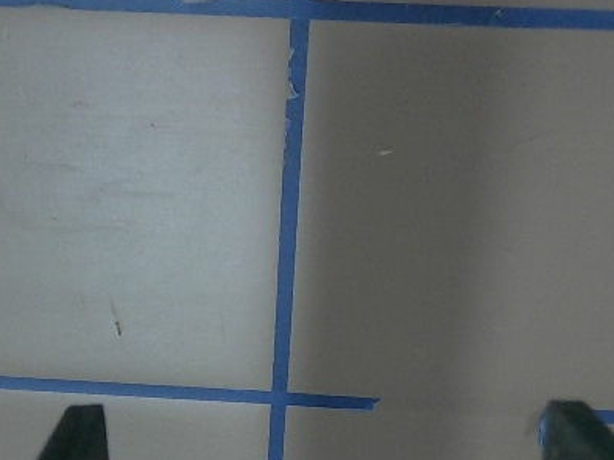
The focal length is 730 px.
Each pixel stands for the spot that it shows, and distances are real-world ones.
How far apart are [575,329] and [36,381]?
13.25 inches

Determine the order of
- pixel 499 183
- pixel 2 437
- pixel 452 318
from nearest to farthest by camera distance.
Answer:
1. pixel 499 183
2. pixel 452 318
3. pixel 2 437

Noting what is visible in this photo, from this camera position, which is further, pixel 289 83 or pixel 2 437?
pixel 2 437

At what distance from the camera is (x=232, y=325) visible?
443 mm

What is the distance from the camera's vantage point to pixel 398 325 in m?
0.443

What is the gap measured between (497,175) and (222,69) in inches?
6.37

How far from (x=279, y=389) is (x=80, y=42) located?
0.781ft

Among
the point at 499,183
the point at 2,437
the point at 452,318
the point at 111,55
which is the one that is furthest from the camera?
the point at 2,437

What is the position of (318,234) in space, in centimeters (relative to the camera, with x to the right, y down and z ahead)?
(0.7, 0.3, 42.2)

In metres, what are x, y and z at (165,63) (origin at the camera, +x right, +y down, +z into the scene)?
(-0.075, -0.089, 0.387)

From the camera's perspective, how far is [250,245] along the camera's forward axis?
424 mm

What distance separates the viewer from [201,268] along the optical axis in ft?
1.408

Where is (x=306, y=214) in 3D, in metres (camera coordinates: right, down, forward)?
(-0.001, -0.009, 0.417)

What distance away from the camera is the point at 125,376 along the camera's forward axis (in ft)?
1.500

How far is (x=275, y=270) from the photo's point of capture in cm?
43.0

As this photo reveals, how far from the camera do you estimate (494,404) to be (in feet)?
1.520

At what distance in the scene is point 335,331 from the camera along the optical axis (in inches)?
17.51

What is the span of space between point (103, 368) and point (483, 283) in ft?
0.788

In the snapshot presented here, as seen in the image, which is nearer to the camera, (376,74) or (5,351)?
(376,74)

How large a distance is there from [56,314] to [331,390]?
17.7 centimetres

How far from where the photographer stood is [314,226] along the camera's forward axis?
1.378 feet

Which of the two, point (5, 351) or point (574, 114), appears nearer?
point (574, 114)

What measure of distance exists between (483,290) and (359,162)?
10.9 cm
